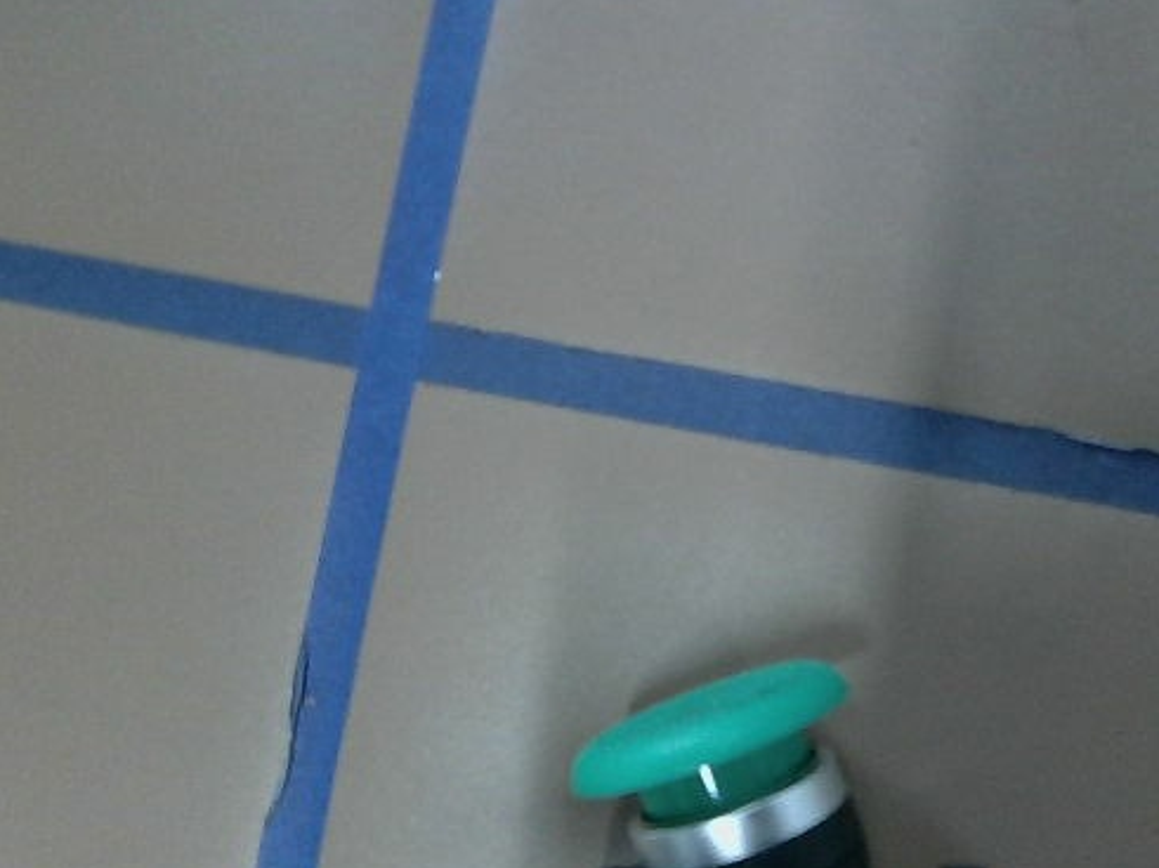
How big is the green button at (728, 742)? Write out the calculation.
True span ≈ 3.4 cm
Endpoints: (599, 796), (843, 695)
Span in the image = sqrt((843 - 599)^2 + (796 - 695)^2) = 264 px
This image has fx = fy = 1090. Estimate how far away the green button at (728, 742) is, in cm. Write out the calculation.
Distance from the camera = focal length * true span / span in the image = 1090 * 3.4 / 264 = 14.0 cm
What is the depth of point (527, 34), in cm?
17.7
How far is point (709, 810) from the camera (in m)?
0.139
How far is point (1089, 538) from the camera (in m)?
0.163
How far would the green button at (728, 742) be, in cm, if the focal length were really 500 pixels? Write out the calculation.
Distance from the camera = focal length * true span / span in the image = 500 * 3.4 / 264 = 6.4 cm
